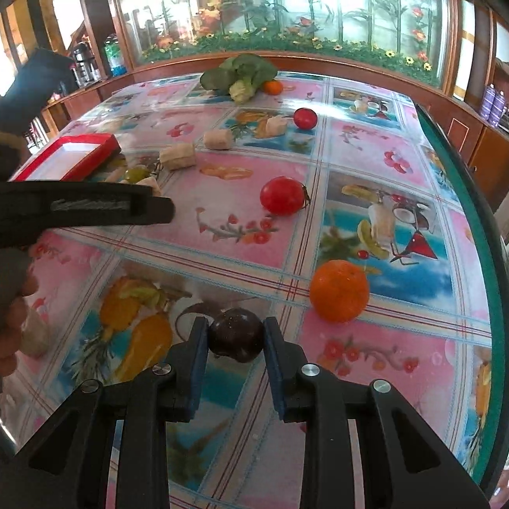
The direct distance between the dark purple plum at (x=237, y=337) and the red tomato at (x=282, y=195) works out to 110 mm.
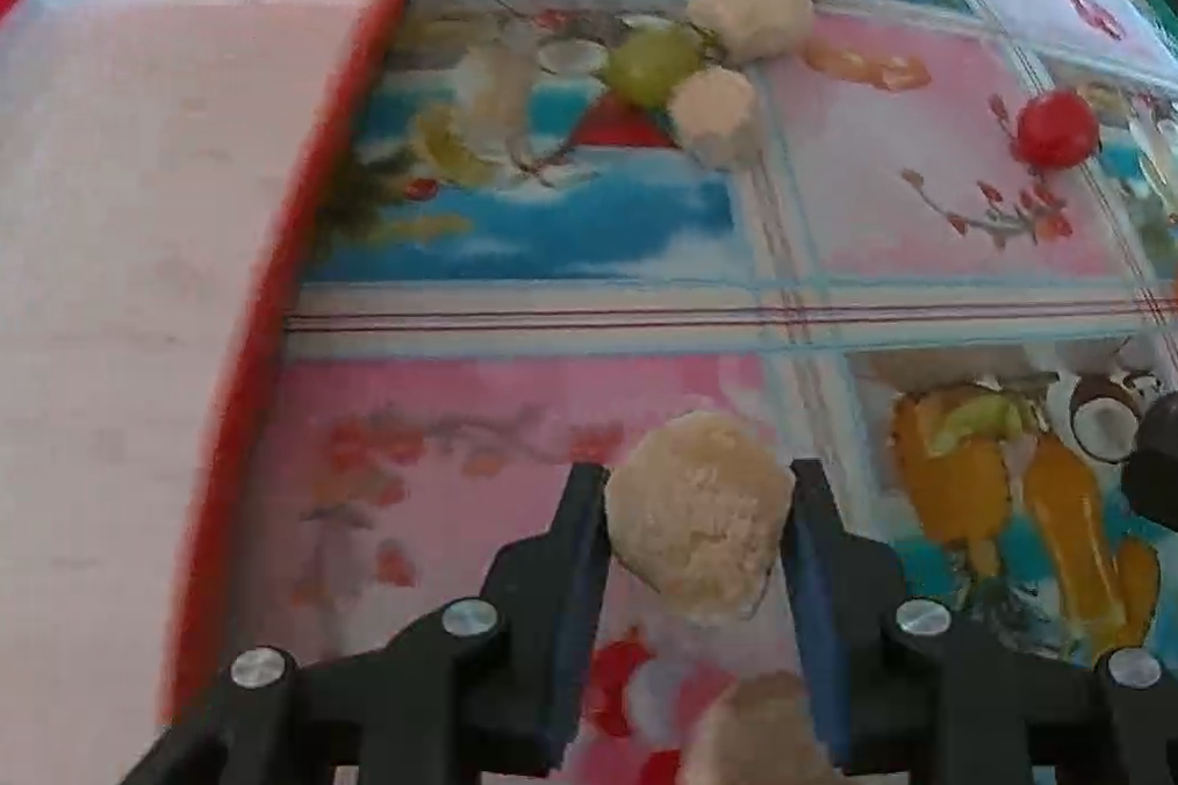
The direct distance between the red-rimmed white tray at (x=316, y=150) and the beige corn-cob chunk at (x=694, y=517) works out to 119 mm.
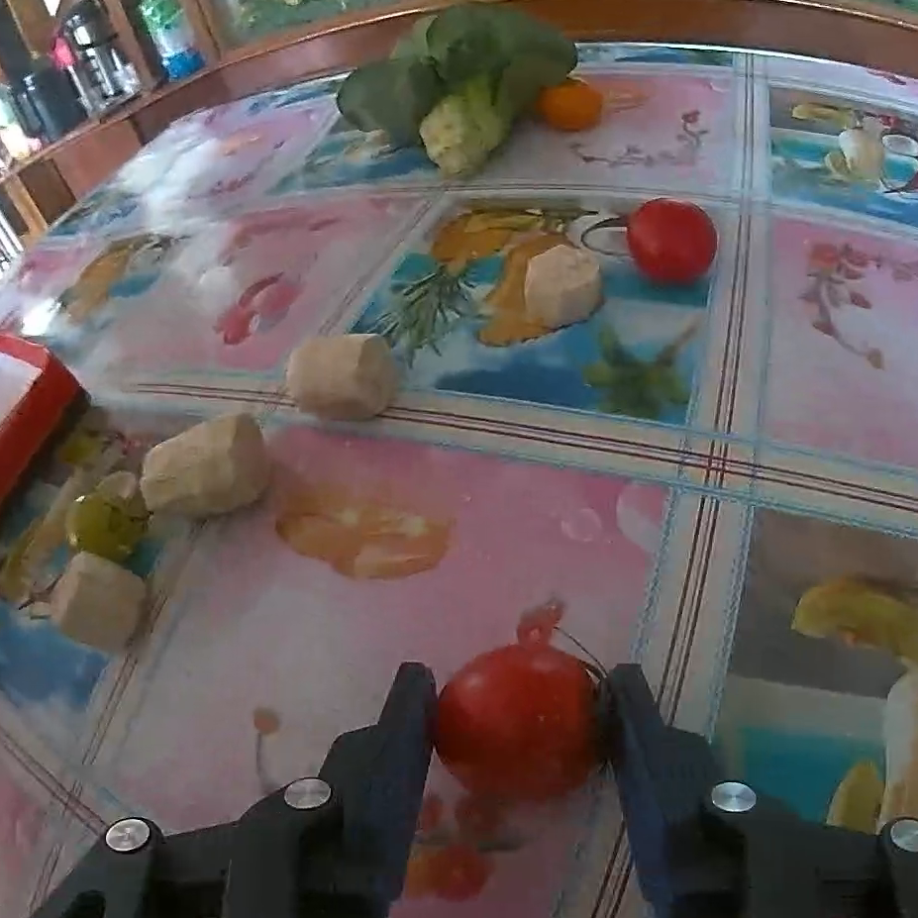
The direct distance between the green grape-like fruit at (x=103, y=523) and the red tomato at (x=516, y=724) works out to 141 mm.
